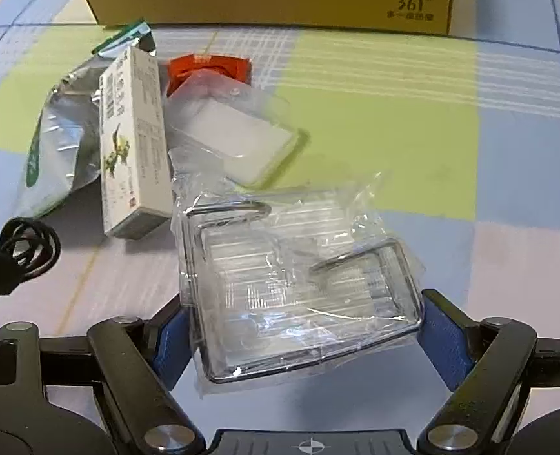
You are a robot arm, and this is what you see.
**Question:** What's the as-the-crow-flies distance from the surface at (349,31) to the surface at (463,101)?
A) 2.5in B) 4.6in
**Answer:** B

**Question:** What's the as-the-crow-flies distance from the surface at (241,416) to the surface at (281,136)?
A) 3.7in B) 7.2in
**Answer:** B

**Question:** What's the as-the-crow-flies distance from the surface at (436,186) to the surface at (17,208)?
A) 11.2in B) 4.2in C) 2.6in D) 6.8in
**Answer:** A

**Question:** the depth at the surface at (349,31)?
A) 7.2in B) 14.7in C) 61.1in D) 30.0in
**Answer:** B

**Question:** Find the distance between the surface at (436,186) and the camera.
A) 7.6in B) 11.3in
**Answer:** B

**Question:** Please compare the surface at (17,208) and the surface at (381,48) and say which is nearer to the camera.
A) the surface at (17,208) B) the surface at (381,48)
**Answer:** A

